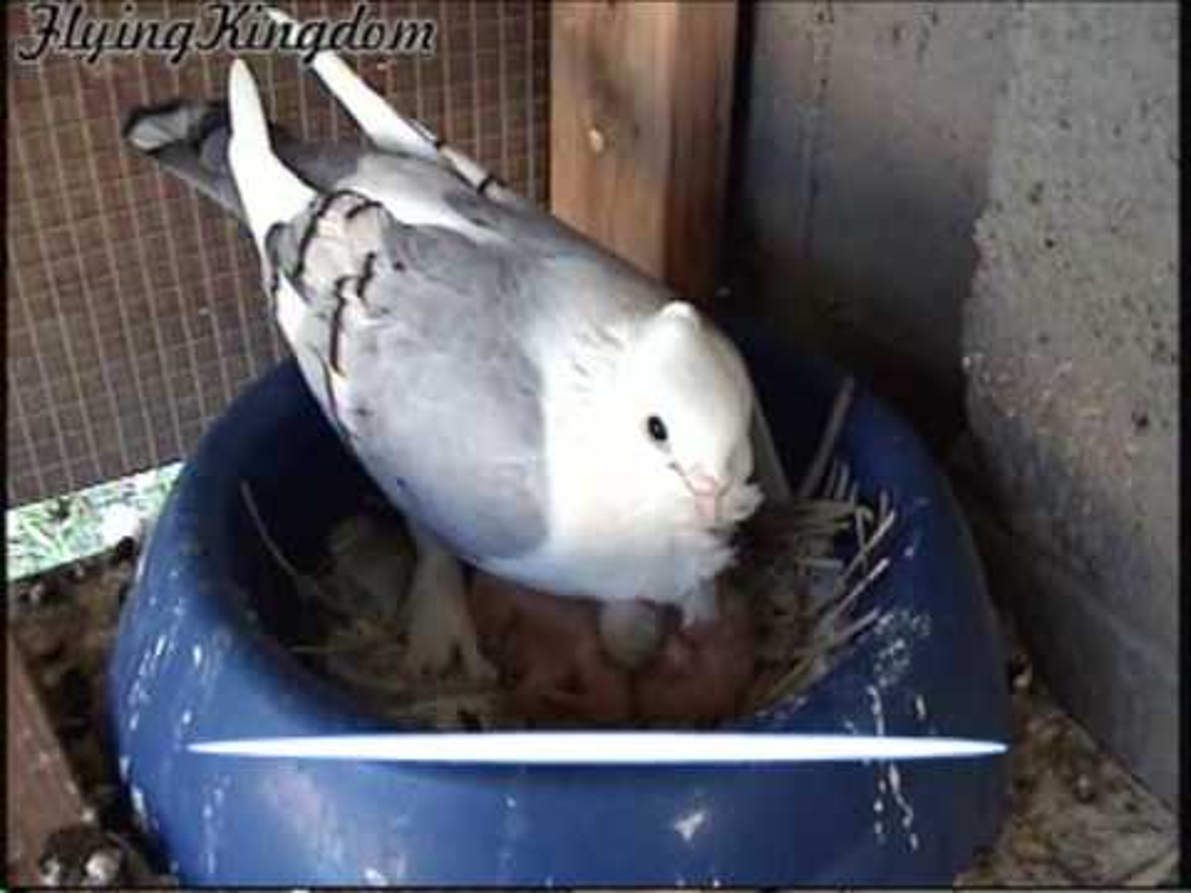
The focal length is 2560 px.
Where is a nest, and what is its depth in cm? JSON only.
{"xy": [765, 579], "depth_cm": 91.0}
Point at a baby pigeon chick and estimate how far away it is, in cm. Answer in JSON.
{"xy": [549, 653], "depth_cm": 87.7}
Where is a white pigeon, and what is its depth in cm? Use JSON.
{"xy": [485, 365], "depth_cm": 81.4}
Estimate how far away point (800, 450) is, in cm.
92.5
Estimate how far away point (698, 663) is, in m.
0.865
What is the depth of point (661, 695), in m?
0.867
